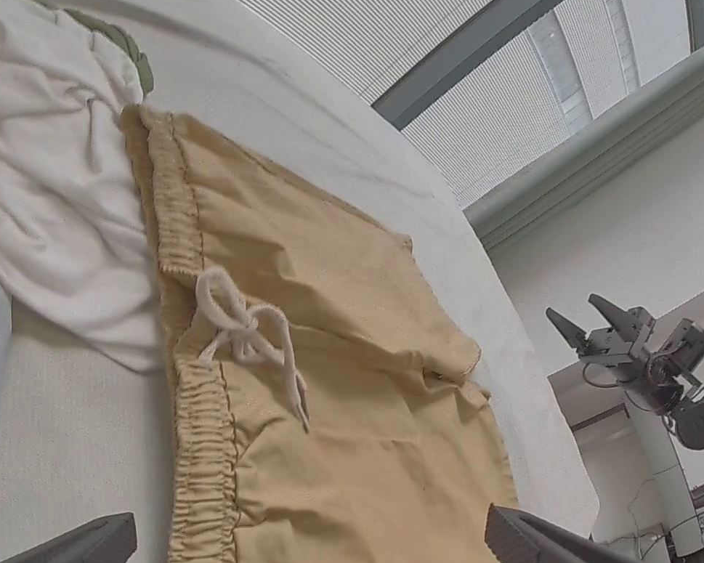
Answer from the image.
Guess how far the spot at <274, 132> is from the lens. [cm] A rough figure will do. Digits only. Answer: 48
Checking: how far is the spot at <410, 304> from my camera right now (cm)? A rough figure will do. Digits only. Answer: 49
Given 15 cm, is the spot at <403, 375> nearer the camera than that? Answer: no
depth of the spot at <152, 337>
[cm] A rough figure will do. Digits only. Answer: 18
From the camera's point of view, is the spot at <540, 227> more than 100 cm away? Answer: yes
